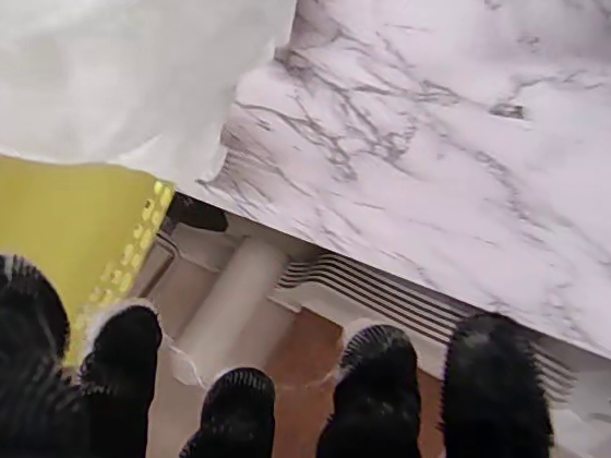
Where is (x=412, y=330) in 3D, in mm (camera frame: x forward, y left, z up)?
(525, -85, -85)

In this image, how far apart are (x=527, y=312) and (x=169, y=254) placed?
34.7cm

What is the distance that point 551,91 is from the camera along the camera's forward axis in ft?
0.688

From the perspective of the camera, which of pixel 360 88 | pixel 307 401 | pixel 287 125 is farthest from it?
pixel 307 401

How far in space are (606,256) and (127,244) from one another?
28.3 centimetres

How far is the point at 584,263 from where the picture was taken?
325 millimetres

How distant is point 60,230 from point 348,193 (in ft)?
0.605

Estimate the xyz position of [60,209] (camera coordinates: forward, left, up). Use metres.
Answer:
(0.363, 0.158, 0.012)

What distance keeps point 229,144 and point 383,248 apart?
0.462 feet

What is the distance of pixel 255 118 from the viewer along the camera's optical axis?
34.1cm

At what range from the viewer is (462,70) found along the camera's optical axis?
218 mm

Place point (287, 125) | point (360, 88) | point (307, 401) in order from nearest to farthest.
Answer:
1. point (360, 88)
2. point (287, 125)
3. point (307, 401)

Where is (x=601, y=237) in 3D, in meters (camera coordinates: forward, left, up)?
(0.289, -0.125, -0.004)

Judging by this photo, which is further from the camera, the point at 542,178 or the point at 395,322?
the point at 395,322

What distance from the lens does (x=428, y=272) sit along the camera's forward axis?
45.8 cm

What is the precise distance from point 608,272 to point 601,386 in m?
0.200

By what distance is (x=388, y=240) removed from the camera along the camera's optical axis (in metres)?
0.438

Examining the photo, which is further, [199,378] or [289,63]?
[199,378]

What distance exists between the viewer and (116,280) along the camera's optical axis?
40.7 cm

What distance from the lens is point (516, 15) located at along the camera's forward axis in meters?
0.185

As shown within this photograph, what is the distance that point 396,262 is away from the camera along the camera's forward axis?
18.64 inches

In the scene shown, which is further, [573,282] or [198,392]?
[198,392]

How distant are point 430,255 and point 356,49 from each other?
218 millimetres
